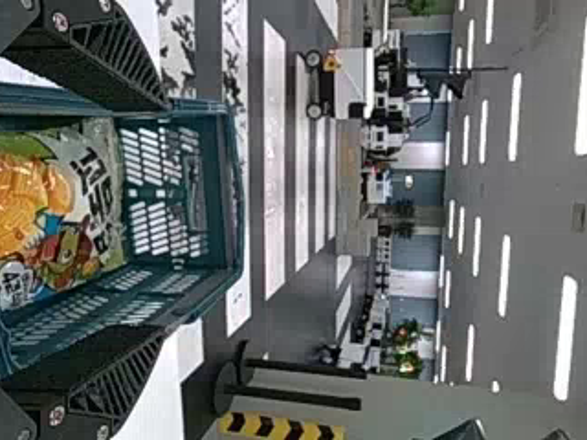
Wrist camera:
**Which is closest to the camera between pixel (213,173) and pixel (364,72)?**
pixel (213,173)

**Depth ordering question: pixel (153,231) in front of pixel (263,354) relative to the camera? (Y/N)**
Y.

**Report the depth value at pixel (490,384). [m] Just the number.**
6.40

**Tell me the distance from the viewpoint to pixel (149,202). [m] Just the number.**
0.49

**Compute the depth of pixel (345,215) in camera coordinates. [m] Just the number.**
6.97

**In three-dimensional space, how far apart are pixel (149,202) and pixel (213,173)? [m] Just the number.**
0.10

